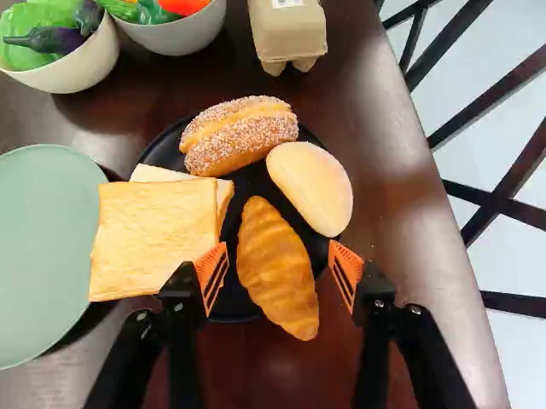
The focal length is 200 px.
Question: From where this photo was taken, how far away is the black plate @ (241, 312)? [m] A rough figure will do. Digits only.
Answer: 0.21

Question: What's the depth of the egg carton @ (288, 35) in this frame? [m] A rough figure will do. Digits only.
Answer: 0.25

Question: What depth would a depth sensor at the camera report for the empty green plate @ (47, 247)? [m] A rough figure will do. Digits only.
Answer: 0.23

Question: What distance is the sugared roll @ (240, 134) from the camera at? [m] A rough figure will do. Digits only.
Answer: 0.21

Question: Estimate the distance between the camera and the pale bun @ (312, 187). [m] A rough figure will do. Digits only.
Answer: 0.19

Question: closer one? the spot at pixel (215, 20) / the golden-brown croissant @ (276, 269)
Answer: golden-brown croissant @ (276, 269)

